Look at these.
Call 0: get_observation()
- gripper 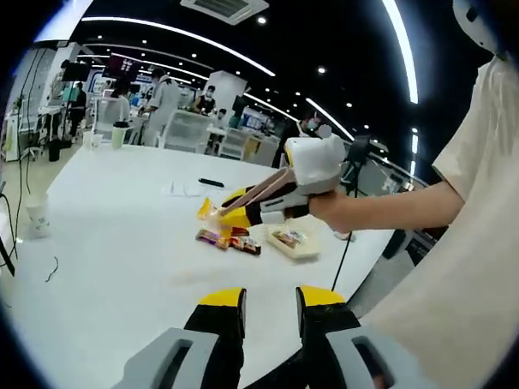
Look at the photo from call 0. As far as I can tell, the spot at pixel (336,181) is 25 centimeters from the camera.
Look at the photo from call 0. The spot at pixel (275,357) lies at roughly 20 centimeters from the camera.
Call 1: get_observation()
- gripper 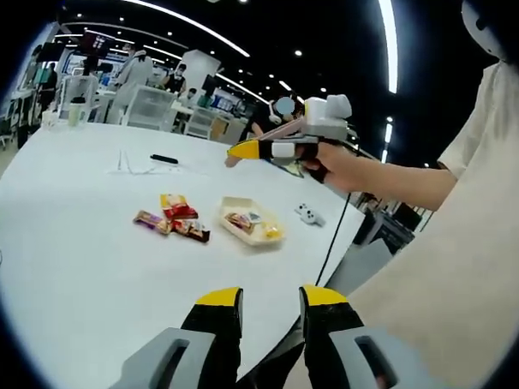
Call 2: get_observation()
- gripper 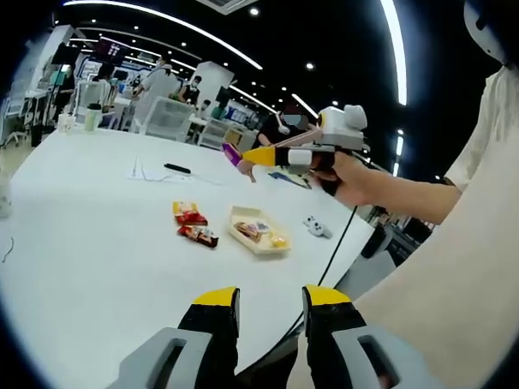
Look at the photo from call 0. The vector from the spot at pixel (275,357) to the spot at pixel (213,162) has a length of 94 centimeters.
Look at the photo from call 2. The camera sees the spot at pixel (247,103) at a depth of 518 centimeters.
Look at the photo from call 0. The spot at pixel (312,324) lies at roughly 6 centimeters from the camera.
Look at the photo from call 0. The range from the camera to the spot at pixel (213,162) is 99 centimeters.
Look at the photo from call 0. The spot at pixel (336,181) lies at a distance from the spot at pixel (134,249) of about 39 centimeters.
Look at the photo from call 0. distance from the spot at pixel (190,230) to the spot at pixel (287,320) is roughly 31 centimeters
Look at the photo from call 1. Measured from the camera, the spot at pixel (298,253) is 50 centimeters away.
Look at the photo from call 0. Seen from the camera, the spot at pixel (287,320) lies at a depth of 28 centimeters.
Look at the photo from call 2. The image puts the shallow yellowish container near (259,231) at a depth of 52 centimeters.
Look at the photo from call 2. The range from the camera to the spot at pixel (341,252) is 69 centimeters.
